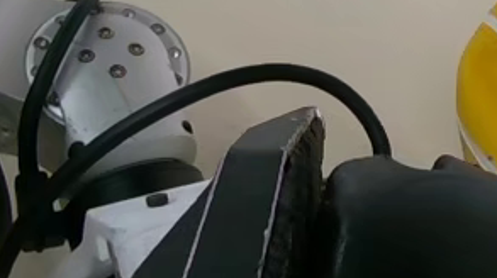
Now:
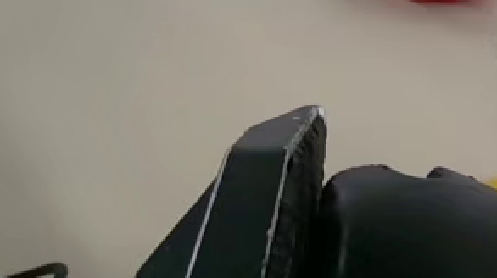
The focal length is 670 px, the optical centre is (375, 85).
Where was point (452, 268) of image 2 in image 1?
on the gripper
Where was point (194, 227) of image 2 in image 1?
on the gripper
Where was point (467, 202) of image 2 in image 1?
on the gripper
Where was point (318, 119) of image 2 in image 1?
on the gripper
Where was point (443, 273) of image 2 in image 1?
on the gripper
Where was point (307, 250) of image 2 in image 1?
on the gripper
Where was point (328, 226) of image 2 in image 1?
on the gripper
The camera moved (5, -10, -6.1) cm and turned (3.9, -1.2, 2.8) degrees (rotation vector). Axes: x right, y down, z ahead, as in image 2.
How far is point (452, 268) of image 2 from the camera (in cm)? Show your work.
Same point in image 1: it moves with the camera, so can't triangulate
Estimated depth ~ 7.4 cm
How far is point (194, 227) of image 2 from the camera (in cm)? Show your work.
Same point in image 1: it moves with the camera, so can't triangulate
Estimated depth ~ 6.7 cm
